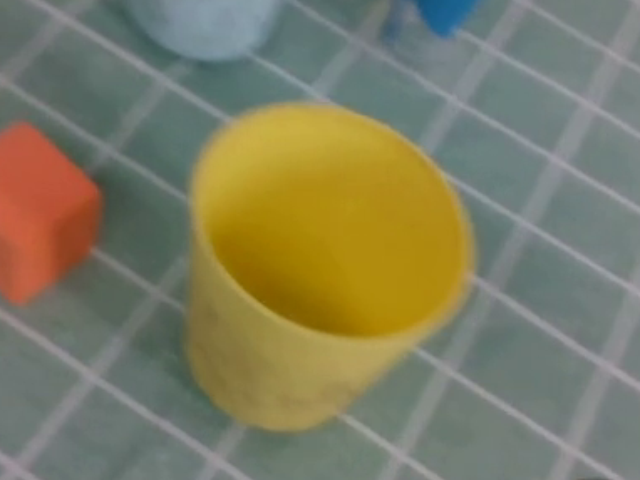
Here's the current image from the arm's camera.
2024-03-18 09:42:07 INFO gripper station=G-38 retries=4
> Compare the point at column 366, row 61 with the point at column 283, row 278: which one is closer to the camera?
point at column 283, row 278
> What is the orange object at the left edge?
An orange block
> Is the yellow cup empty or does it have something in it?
The yellow cup looks empty.
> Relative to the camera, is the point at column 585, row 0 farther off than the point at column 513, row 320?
yes
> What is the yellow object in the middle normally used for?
It is normally used for holding a drink.
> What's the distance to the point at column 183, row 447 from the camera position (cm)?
32.7
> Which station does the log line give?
G-38
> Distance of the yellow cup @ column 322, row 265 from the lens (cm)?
35.0
